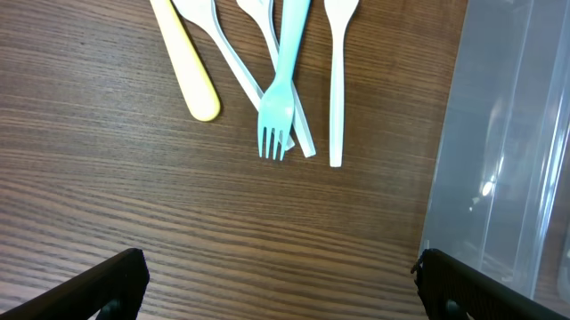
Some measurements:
Prompt: camera view, up or down, to get the fingers pointed at the blue fork
Response: up

Prompt: How far should I advance the hand so its fingertips are level with the blue fork?
Response: 13.3 cm

Prompt: how much to nudge the hand left or right for the blue fork
Response: 0.4 cm to the left

